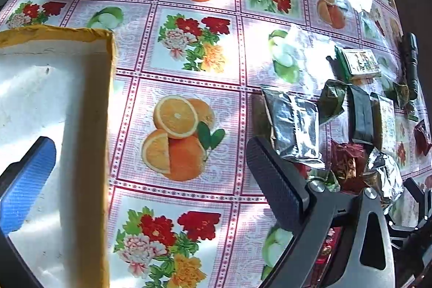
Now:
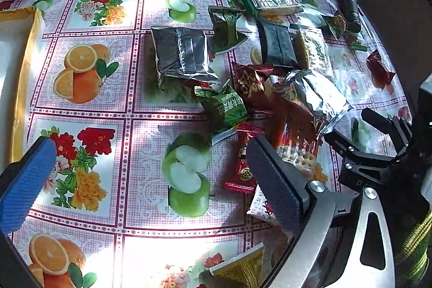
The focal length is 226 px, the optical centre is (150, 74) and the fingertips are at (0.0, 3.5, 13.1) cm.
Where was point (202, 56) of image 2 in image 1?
[315, 137]
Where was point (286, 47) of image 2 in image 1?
[368, 120]
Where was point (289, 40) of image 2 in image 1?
[370, 112]
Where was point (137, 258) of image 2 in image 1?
out of view
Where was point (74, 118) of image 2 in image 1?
[173, 198]
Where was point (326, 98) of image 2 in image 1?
[392, 184]
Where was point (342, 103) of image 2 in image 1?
[399, 185]
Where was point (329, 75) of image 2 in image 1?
[394, 153]
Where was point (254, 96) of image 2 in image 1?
[347, 182]
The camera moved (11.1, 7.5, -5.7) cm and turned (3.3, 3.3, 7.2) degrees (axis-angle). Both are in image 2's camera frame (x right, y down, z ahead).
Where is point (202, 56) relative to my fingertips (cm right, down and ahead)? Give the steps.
Match in image 1: (315, 137)
Lens distortion: too large to triangulate
Depth ≈ 24.6 cm
Right of the camera = (x - centre x) * depth / focal length = (202 - 150) * 24.6 / 226 = 5.7 cm
Down from the camera = (y - centre y) * depth / focal length = (56 - 74) * 24.6 / 226 = -2.0 cm
Offset = (right, down, depth) - fingertips = (5.7, -2.0, 24.6) - (0.0, 3.5, 13.1) = (5.7, -5.5, 11.5) cm
Between the fingers? no
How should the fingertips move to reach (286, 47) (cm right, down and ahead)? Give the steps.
Match in image 1: (368, 120)
Lens distortion: too large to triangulate
Depth ≈ 26.8 cm
Right of the camera ≈ 18.6 cm
Down from the camera ≈ -3.8 cm
Offset = (right, down, depth) - fingertips = (18.6, -3.8, 26.8) - (0.0, 3.5, 13.1) = (18.6, -7.3, 13.7) cm
Between the fingers? no
